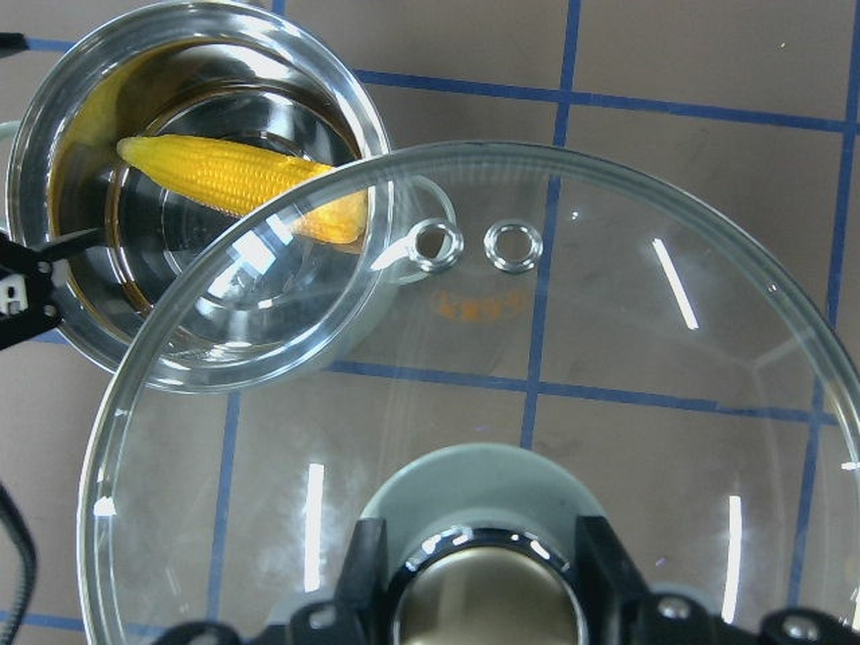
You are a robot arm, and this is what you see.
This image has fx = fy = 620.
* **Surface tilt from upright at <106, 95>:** 12 deg
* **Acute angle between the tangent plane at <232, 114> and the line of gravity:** 61 deg
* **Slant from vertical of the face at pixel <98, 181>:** 12 deg
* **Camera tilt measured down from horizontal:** 88 deg
